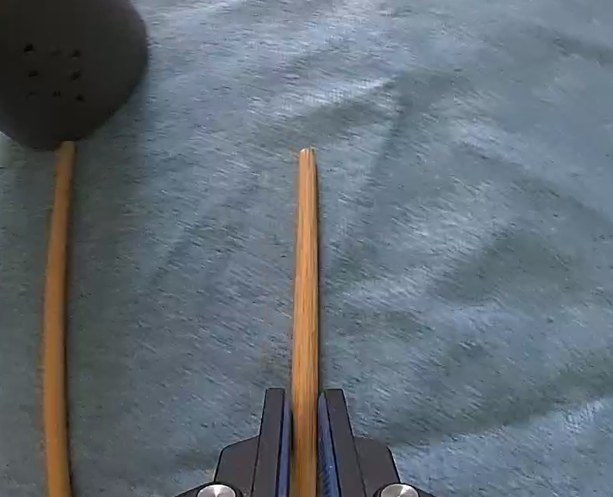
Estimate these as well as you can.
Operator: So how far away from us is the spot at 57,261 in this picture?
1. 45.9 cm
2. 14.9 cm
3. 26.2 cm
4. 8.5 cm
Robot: 2. 14.9 cm
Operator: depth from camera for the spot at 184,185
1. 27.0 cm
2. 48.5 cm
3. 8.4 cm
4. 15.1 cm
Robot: 4. 15.1 cm
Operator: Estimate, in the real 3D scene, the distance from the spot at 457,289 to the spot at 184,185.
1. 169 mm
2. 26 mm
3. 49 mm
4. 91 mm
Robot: 4. 91 mm
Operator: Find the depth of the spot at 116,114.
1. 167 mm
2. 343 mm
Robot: 1. 167 mm
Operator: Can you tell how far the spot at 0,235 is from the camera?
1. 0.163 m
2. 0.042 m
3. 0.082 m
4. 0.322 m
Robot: 1. 0.163 m
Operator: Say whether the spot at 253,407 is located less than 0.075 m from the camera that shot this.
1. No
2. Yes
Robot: 1. No
